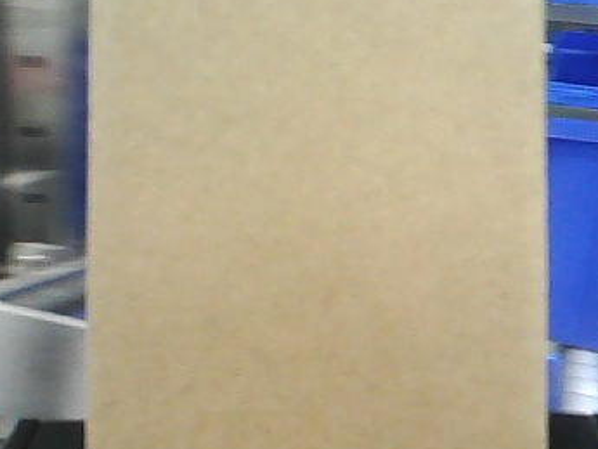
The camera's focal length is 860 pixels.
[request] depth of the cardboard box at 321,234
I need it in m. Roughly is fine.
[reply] 0.09 m
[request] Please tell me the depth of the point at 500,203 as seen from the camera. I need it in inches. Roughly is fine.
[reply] 3 in
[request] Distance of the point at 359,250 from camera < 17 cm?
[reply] Yes
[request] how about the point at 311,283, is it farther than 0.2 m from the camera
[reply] No
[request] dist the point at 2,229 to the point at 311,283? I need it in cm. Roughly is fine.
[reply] 62 cm
